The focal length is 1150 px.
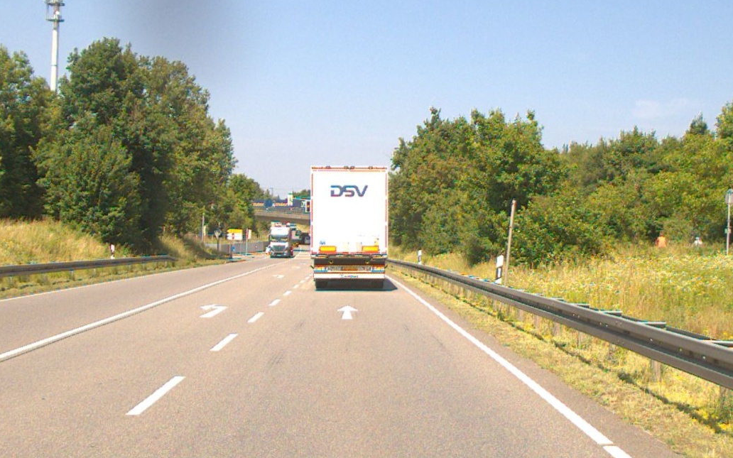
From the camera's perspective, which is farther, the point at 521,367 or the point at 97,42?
the point at 97,42

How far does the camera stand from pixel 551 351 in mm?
15736

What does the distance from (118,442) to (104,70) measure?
66.1 metres

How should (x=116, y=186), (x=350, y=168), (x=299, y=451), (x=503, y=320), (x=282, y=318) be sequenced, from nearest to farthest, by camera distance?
(x=299, y=451) < (x=503, y=320) < (x=282, y=318) < (x=350, y=168) < (x=116, y=186)

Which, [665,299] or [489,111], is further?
[489,111]

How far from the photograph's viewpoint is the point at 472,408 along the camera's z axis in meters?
10.6

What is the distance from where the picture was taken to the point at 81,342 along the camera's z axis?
1712cm

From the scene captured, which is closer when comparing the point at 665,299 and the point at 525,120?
the point at 665,299

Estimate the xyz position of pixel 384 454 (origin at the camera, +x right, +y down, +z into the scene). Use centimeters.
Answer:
(13, 155, 828)

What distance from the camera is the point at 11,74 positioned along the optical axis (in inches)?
3105

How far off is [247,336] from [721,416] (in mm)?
10337

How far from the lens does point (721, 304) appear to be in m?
23.4

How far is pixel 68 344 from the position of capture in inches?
664

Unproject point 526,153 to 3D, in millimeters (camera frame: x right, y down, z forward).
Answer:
(7503, -3357, 53521)

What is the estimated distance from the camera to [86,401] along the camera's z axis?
10923 millimetres

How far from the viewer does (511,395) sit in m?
11.4

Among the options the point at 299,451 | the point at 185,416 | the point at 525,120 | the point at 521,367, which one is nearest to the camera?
the point at 299,451

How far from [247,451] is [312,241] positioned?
2883cm

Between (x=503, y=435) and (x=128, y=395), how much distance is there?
163 inches

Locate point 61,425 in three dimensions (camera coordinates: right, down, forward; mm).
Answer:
(-2510, 1545, 9472)

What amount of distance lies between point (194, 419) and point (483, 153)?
1746 inches

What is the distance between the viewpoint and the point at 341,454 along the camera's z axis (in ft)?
27.1

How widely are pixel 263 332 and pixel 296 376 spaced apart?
6581mm
